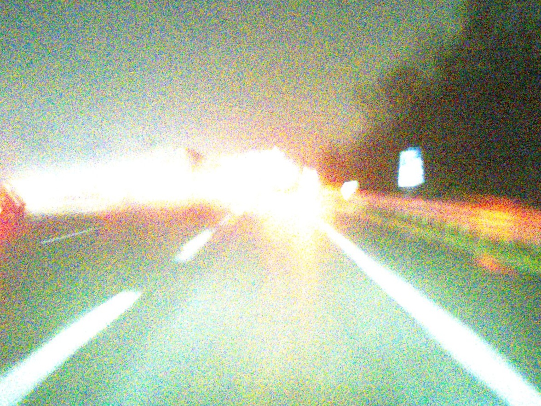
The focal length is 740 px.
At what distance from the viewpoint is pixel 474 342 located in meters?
7.30

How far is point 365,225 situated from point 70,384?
107ft

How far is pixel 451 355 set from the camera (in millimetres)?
6848

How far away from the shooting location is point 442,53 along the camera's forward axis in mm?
38658

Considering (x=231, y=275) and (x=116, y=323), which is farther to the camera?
(x=231, y=275)

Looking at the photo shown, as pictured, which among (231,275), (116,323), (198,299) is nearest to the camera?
(116,323)

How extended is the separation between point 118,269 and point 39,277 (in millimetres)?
1571

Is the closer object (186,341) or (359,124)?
(186,341)

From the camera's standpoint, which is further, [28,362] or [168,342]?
[168,342]

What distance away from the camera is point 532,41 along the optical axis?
27311 millimetres

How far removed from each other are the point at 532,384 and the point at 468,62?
108ft

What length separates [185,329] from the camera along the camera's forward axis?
25.6 ft

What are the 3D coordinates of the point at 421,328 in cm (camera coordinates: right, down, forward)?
(164, 129, 805)

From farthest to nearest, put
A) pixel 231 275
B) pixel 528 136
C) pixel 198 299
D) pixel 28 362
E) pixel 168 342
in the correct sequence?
pixel 528 136, pixel 231 275, pixel 198 299, pixel 168 342, pixel 28 362

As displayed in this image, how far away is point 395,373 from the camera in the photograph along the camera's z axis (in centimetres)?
622

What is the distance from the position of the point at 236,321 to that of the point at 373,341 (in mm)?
1671

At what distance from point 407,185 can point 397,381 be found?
32.1 m

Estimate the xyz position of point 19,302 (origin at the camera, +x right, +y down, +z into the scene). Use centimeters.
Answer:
(-317, 120, 952)

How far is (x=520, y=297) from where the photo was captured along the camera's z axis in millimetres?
10231

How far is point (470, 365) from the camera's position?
6453 mm

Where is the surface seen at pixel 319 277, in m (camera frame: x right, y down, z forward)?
(0.79, 1.15, 11.98)

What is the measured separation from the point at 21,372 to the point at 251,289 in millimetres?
5010

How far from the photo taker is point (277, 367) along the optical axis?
644 cm
